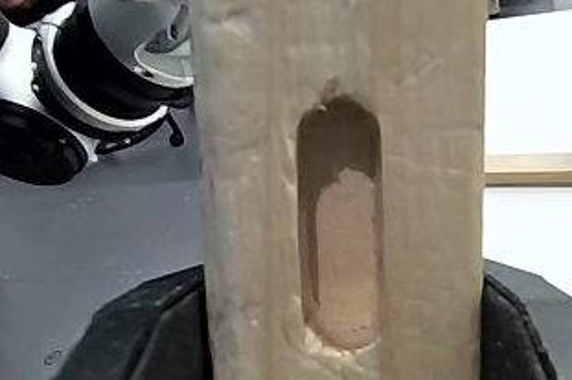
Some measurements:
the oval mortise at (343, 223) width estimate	12 mm
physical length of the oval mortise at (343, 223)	36 mm
